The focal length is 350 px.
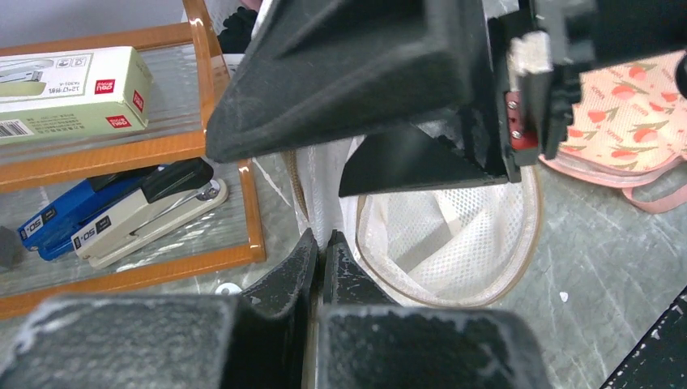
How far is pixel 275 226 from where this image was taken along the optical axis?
395 millimetres

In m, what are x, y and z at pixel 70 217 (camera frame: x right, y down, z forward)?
(-0.267, 0.020, 0.338)

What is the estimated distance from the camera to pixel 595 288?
14.41 inches

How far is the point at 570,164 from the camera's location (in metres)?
0.407

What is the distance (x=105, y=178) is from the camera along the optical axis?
0.340 metres

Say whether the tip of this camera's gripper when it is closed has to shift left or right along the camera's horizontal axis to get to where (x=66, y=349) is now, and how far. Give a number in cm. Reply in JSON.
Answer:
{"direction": "left", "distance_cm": 1.9}

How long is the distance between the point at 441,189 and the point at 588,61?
90 mm

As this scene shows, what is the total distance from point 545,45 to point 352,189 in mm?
113

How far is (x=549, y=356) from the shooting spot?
33.6 cm

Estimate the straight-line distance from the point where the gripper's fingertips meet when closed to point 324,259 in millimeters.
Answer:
37

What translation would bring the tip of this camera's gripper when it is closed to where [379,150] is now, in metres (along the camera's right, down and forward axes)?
(0.024, -0.040, 0.021)

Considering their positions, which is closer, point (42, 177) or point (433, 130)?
point (433, 130)

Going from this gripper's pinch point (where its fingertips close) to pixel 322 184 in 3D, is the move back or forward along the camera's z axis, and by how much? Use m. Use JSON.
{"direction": "back", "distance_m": 0.022}

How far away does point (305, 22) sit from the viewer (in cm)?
8.6

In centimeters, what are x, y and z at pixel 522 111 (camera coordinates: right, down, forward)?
(5.0, -2.4, 9.6)

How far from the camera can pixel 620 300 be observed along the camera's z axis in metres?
0.361

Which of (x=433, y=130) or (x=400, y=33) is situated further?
(x=433, y=130)

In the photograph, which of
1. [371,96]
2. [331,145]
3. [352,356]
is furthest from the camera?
[331,145]

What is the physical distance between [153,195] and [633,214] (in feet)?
1.743

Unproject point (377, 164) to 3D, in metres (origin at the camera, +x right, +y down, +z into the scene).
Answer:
(0.017, -0.015, 0.170)

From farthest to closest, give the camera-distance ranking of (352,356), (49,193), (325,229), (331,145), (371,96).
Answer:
(49,193), (331,145), (325,229), (371,96), (352,356)

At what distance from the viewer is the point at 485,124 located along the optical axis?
0.484 feet

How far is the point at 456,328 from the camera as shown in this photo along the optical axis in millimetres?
33

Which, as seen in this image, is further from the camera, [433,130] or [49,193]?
[49,193]

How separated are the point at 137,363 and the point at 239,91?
8.0 cm

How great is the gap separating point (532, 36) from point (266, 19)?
0.065m

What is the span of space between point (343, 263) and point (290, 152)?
0.044m
